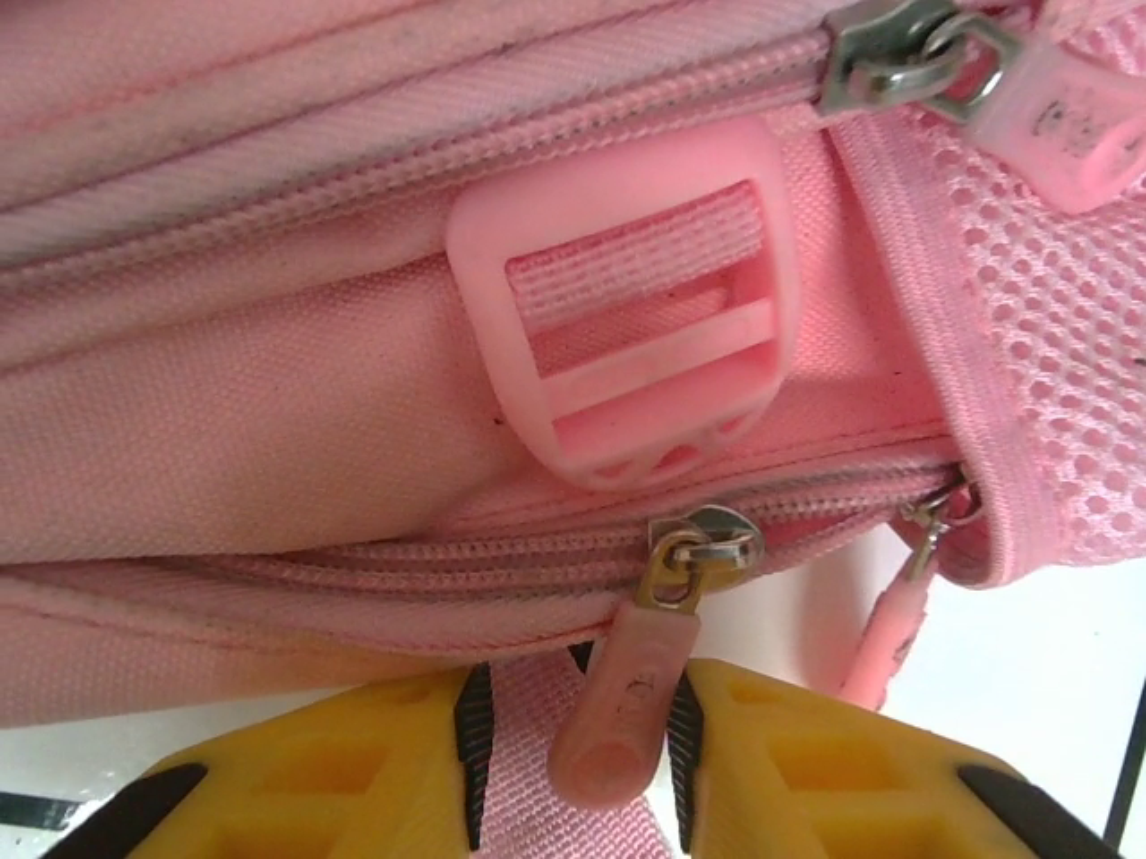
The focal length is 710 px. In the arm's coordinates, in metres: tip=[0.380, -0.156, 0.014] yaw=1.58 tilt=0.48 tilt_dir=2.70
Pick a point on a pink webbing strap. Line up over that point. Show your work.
Pink webbing strap: pixel (530, 824)
Going straight down, the gripper lands at: (580, 691)
Gap right in the picture ≈ -0.005 m
Gap up in the picture ≈ -0.020 m
Picture right, in the arm's axes = (cos(yaw), sin(yaw)) = (cos(1.58), sin(1.58)) = (-0.009, 1.000)
Picture up, in the arm's axes = (-sin(yaw), cos(yaw)) = (-1.000, -0.009)
Move = gap right * picture right + gap up * picture up = -0.005 * (-0.009, 1.000) + (-0.020) * (-1.000, -0.009) = (0.020, -0.005) m
Target = tip + move = (0.380, -0.156) + (0.020, -0.005) = (0.400, -0.161) m
Distance to move = sqrt(0.020^2 + (-0.005)^2) = 0.021 m
Lined up to begin with (within 0.02 m)? 0.021 >= 0.02, so no
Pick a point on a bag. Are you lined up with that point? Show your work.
Bag: pixel (400, 299)
Going straight down, the gripper lands at: (580, 691)
Gap right in the picture ≈ -0.023 m
Gap up in the picture ≈ 0.049 m
Picture right, in the arm's axes = (cos(yaw), sin(yaw)) = (cos(1.58), sin(1.58)) = (-0.009, 1.000)
Picture up, in the arm's axes = (-sin(yaw), cos(yaw)) = (-1.000, -0.009)
Move = gap right * picture right + gap up * picture up = -0.023 * (-0.009, 1.000) + 0.049 * (-1.000, -0.009) = (-0.049, -0.023) m
Target = tip + move = (0.380, -0.156) + (-0.049, -0.023) = (0.331, -0.179) m
Distance to move = sqrt((-0.049)^2 + (-0.023)^2) = 0.054 m
Lined up (within 0.02 m)? 0.054 >= 0.02, so no
